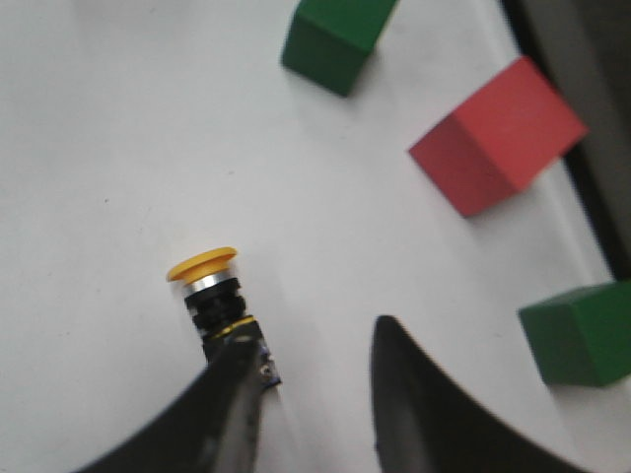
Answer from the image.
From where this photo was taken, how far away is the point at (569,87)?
roughly 12.9 in
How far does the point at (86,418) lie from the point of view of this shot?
roughly 9.8 in
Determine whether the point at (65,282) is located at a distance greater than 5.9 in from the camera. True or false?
true
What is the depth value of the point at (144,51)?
roughly 11.5 in
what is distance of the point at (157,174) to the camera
roughly 11.1 in
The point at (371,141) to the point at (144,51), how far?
roughly 5.8 in
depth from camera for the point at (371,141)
roughly 12.4 in
